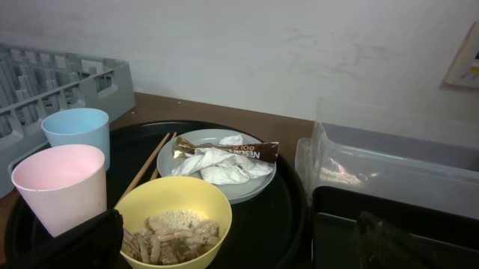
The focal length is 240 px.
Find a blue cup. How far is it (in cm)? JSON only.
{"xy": [77, 125], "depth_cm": 34.9}
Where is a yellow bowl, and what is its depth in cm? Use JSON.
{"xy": [168, 193], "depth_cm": 28.3}
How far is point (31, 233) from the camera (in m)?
0.265
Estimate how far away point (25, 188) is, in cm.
22.8
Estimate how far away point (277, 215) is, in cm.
32.0
